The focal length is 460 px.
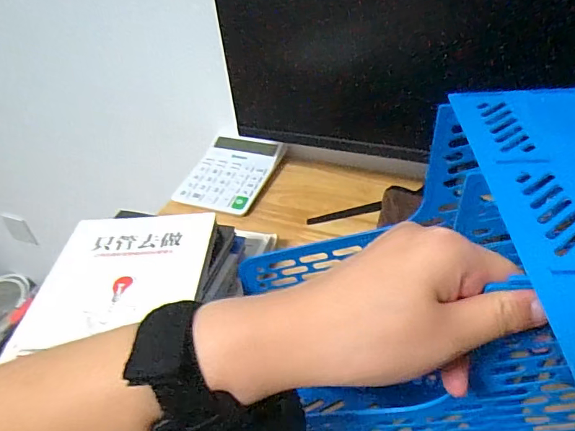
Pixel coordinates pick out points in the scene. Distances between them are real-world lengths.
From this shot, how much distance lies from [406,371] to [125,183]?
1864 mm

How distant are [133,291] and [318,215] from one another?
281 millimetres

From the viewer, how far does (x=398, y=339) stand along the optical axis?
0.179 metres

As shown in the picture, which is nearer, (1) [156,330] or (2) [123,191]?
(1) [156,330]

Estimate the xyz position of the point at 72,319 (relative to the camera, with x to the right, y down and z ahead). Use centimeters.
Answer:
(-17.7, 8.6, 37.7)

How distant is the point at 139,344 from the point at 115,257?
27.7 centimetres

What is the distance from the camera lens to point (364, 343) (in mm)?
179

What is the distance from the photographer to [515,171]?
0.791 ft

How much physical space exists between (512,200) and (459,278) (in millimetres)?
64

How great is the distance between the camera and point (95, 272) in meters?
0.421

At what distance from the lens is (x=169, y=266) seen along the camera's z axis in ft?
1.378

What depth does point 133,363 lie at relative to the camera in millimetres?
173

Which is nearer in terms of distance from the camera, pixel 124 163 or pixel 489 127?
pixel 489 127

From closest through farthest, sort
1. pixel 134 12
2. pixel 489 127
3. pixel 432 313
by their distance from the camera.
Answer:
pixel 432 313 → pixel 489 127 → pixel 134 12

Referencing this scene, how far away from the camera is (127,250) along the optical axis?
0.441 meters

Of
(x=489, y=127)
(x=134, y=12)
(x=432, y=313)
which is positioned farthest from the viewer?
(x=134, y=12)

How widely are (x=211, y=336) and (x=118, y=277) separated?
0.267 meters

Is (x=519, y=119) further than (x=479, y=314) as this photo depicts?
Yes

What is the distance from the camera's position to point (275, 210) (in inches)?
24.63

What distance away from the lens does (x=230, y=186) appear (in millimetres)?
648

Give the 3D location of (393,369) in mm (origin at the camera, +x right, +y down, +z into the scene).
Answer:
(41, 60, 178)

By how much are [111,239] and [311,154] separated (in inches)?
14.25

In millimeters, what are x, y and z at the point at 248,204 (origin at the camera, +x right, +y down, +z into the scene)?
(-53, -16, 625)
